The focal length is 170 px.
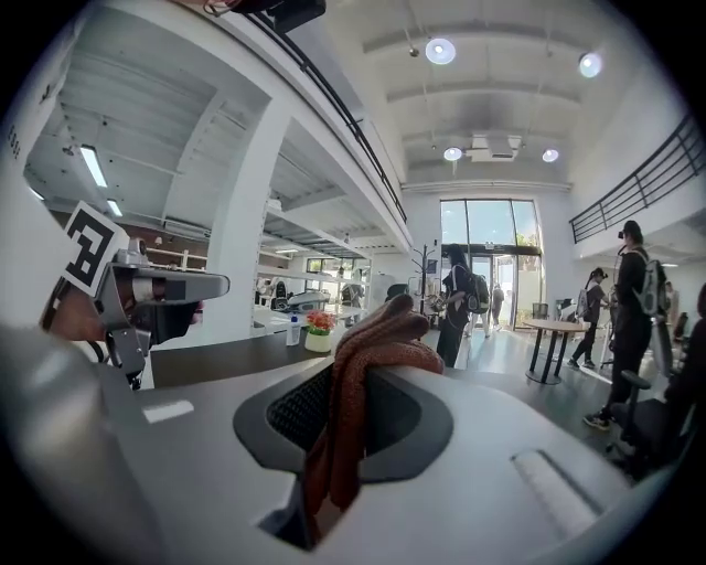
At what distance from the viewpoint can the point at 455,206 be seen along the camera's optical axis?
14.818ft

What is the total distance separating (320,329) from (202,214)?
475.0cm

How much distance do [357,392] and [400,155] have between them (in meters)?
5.88

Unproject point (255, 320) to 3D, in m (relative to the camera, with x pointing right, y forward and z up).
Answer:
(-0.713, 1.106, -0.312)

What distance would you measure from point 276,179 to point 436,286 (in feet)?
15.30

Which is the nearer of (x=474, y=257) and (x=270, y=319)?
(x=270, y=319)

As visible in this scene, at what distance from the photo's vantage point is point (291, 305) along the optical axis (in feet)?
5.50

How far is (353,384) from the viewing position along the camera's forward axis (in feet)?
0.28

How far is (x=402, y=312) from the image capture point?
0.10 meters

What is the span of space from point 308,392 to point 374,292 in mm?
4948

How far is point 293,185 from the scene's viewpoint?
2.42m

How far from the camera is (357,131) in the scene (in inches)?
83.13

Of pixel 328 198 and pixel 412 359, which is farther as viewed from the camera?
pixel 328 198

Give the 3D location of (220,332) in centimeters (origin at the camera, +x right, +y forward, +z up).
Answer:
(-68.3, 70.4, -28.2)

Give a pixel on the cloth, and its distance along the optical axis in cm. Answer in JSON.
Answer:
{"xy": [351, 412], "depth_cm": 8.5}

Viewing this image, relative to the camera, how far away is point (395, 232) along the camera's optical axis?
357.8 cm

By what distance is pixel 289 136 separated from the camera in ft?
3.73

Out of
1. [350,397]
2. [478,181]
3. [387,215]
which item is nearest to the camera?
[350,397]
